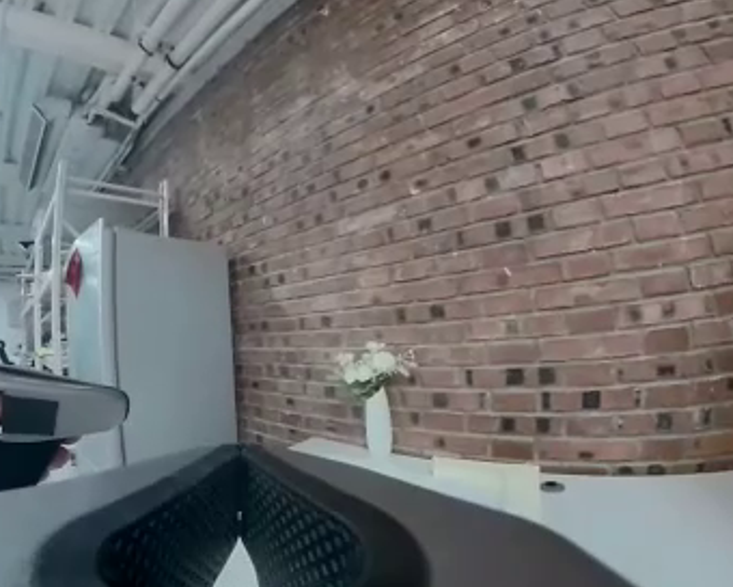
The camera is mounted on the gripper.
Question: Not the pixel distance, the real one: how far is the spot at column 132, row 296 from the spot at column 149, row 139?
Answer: 65.9 inches

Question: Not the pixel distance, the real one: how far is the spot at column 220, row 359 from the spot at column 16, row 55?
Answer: 89.1 inches

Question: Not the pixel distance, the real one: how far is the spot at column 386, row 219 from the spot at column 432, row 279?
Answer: 8.8 inches

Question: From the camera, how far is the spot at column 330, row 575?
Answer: 2.4 inches

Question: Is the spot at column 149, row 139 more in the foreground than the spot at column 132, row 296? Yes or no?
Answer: no

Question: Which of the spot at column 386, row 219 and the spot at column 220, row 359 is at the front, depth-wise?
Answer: the spot at column 386, row 219

